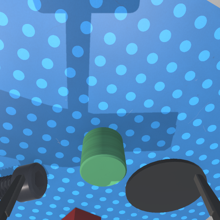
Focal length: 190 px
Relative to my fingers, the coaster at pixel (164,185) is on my right.
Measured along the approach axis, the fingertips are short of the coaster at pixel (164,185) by 2.0 in.
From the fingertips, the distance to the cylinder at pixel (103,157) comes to 0.8 in.
